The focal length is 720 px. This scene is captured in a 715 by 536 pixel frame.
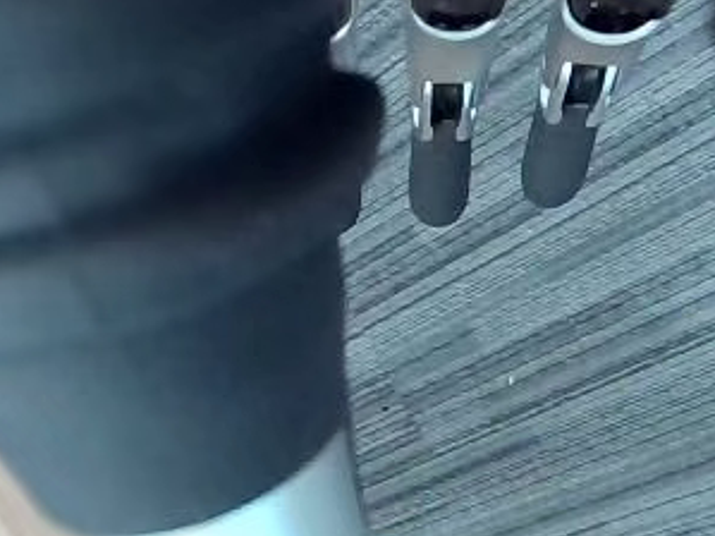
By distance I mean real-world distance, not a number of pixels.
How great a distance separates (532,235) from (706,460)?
237mm

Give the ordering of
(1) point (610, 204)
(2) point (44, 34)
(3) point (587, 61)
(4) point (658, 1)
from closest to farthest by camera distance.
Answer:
1. (2) point (44, 34)
2. (4) point (658, 1)
3. (3) point (587, 61)
4. (1) point (610, 204)

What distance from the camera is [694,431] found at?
0.587 meters

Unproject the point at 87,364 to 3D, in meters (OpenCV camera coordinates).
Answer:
(-0.016, 0.006, 0.042)

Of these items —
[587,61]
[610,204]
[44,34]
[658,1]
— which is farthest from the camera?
[610,204]

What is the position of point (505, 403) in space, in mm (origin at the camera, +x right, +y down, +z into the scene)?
(132, 121, 638)

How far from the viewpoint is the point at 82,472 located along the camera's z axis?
0.143 ft

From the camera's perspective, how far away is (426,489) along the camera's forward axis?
2.229ft

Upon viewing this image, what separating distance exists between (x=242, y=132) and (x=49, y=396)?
0.020 m

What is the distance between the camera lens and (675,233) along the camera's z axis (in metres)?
0.570

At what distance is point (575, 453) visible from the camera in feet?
2.048

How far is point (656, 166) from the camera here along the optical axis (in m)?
0.568

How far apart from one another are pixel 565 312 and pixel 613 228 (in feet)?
0.250

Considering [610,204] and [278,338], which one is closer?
[278,338]

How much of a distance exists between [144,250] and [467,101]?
0.397 ft

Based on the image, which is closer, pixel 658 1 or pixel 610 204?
pixel 658 1

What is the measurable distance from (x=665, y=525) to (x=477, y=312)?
24.9 centimetres

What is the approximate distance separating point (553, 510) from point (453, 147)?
0.558 metres

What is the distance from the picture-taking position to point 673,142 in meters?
0.561

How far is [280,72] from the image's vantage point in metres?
0.049

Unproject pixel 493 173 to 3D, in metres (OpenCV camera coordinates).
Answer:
(0.110, -0.075, 0.609)

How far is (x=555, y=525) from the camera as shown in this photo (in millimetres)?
641

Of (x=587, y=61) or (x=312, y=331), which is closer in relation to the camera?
(x=312, y=331)
